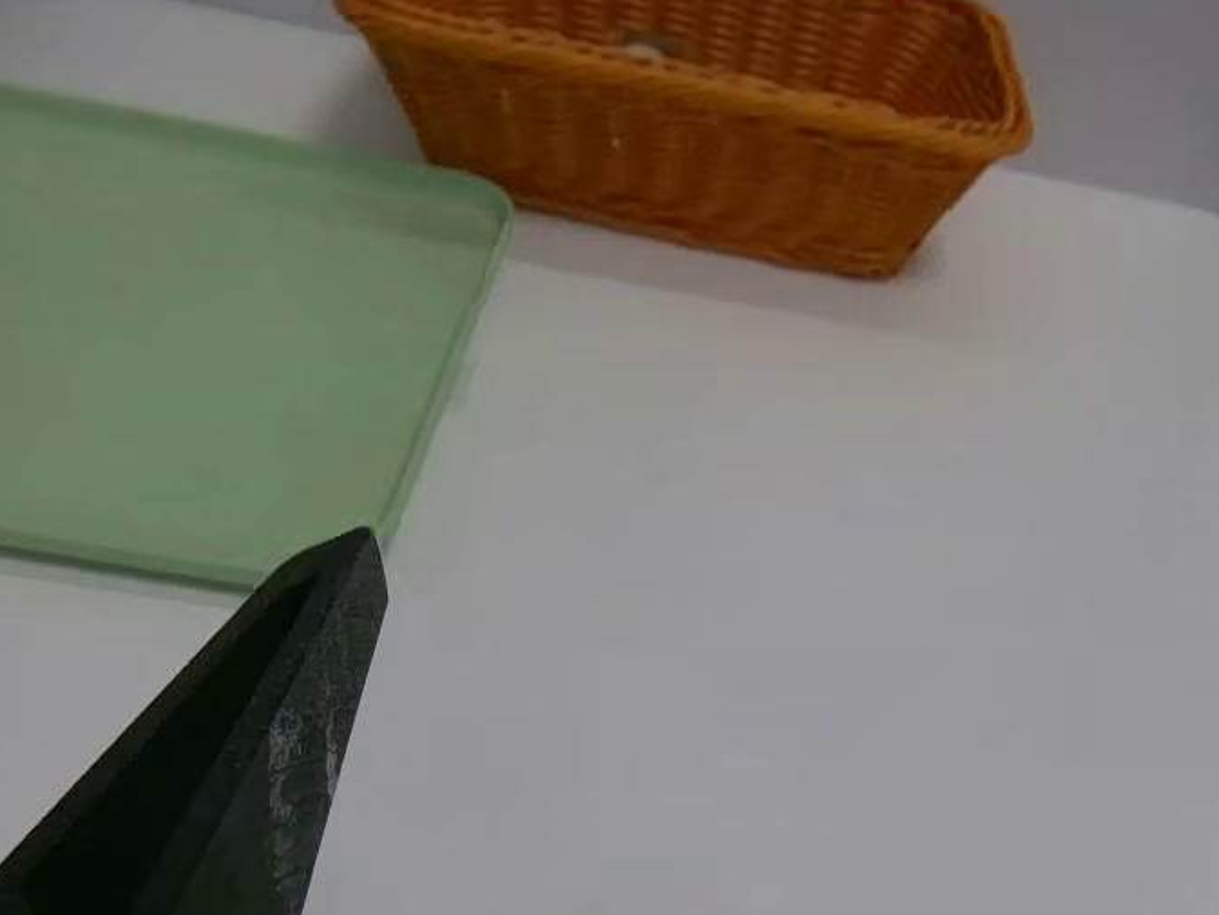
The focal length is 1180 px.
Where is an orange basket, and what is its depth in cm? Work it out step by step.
Location: (738, 104)
Edges: (342, 13), (1008, 155)
Size in pixels = sqrt((1008 - 342)^2 + (155 - 13)^2) = 681 px
Physical size: about 26.9 cm
Depth = focal length * physical size / size in pixels = 1180 * 26.9 / 681 = 46.6 cm
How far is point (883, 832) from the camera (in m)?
0.33
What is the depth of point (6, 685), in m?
0.31
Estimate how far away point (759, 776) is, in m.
0.34
